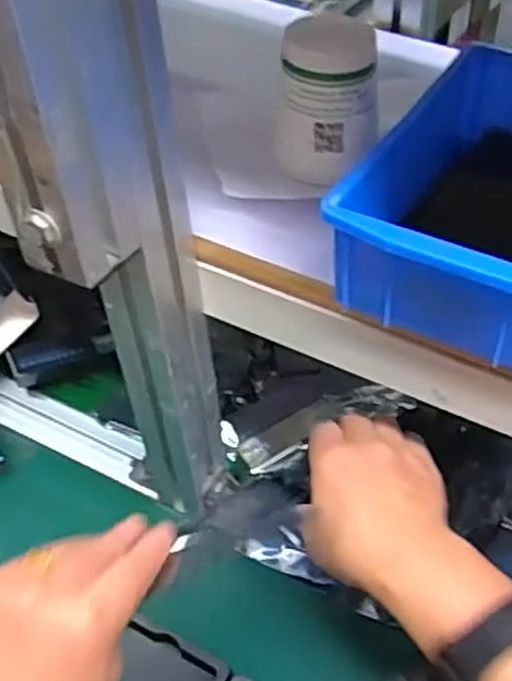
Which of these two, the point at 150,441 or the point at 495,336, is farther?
the point at 150,441

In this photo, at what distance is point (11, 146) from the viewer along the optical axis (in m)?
0.34

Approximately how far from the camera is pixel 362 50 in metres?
0.45

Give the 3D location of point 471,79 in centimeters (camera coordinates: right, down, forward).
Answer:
(13.0, -15.7, 46.9)

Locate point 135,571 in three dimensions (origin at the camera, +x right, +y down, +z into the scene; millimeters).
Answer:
(-56, 109, 364)

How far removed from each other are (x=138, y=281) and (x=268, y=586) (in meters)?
0.24

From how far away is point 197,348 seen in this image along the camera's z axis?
1.580 ft

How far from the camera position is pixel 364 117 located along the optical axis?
456 millimetres

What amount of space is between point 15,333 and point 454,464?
1.235 ft

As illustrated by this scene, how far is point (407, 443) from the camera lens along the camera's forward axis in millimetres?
468

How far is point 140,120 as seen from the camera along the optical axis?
1.207ft

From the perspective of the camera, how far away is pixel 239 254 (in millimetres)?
436

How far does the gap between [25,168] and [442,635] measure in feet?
0.94

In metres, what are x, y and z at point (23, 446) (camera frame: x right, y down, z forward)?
(-0.180, 0.084, 0.622)

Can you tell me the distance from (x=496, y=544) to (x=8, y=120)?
0.42m

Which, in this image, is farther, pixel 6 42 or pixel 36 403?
pixel 36 403

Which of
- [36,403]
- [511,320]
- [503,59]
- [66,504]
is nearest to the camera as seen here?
[511,320]

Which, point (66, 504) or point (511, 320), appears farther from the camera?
point (66, 504)

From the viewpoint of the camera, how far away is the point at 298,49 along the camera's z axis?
45.0cm

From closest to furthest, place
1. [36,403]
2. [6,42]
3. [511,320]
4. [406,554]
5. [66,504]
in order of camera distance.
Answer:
[6,42] → [511,320] → [406,554] → [66,504] → [36,403]

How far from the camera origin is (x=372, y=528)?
1.316 feet

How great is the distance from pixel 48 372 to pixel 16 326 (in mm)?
45

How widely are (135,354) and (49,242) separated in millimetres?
119
